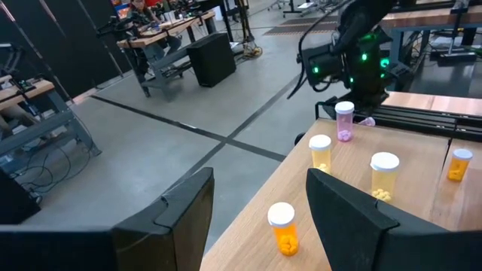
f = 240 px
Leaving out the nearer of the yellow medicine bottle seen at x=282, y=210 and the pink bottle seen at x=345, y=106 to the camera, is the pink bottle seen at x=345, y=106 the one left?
yes
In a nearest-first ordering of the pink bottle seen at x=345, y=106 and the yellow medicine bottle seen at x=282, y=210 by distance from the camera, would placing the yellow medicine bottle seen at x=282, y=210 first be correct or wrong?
correct
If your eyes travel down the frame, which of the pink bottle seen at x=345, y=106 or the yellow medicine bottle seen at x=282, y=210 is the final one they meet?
the yellow medicine bottle
